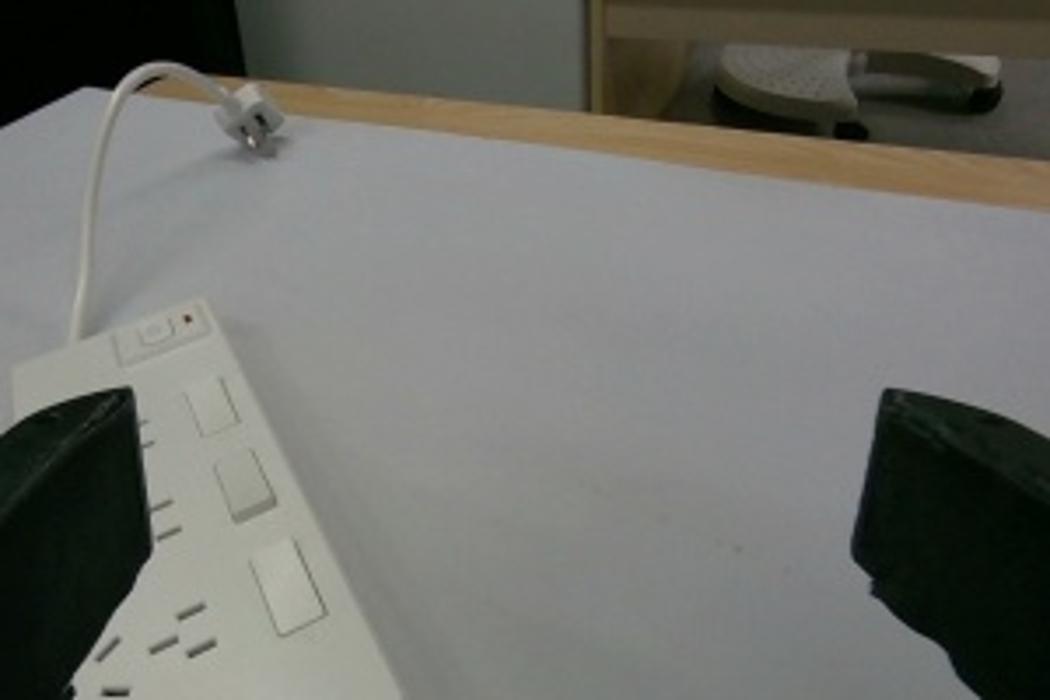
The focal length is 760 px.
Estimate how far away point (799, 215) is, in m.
0.362
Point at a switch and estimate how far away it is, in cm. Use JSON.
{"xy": [278, 565], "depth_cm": 21.7}
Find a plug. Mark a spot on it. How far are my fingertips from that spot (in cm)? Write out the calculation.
Where the fingertips would meet: pixel (489, 407), depth ~ 11.2 cm
Plug: pixel (246, 113), depth ~ 47.8 cm
Ahead = object depth - fingertip depth = 47.8 - 11.2 = 36.6 cm
Right of the fingertips ~ -12.4 cm
Down from the fingertips ~ -16.4 cm
Total distance = sqrt(ahead**2 + right**2 + down**2) = sqrt(36.6**2 + (-12.4)**2 + (-16.4)**2) = 42.0 cm
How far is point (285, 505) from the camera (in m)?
0.234
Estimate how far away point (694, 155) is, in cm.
45.7
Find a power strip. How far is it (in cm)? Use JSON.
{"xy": [236, 687], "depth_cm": 19.0}
